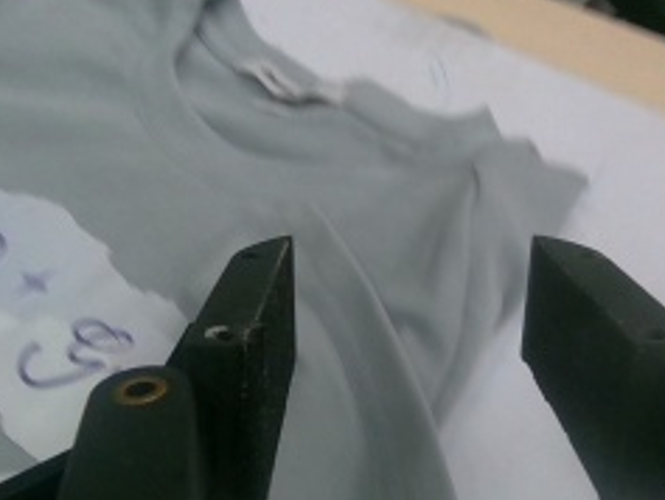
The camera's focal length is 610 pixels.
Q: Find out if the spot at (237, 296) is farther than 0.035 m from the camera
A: yes
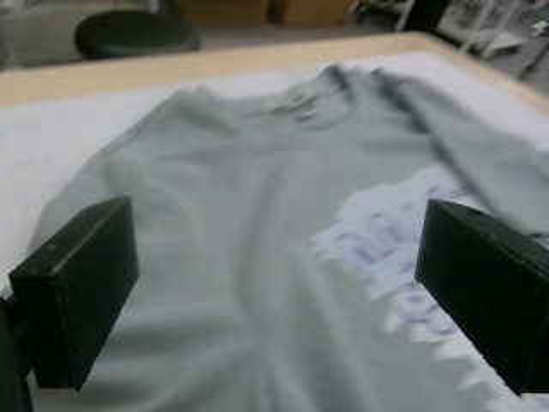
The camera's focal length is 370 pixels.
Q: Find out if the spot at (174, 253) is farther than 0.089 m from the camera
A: yes
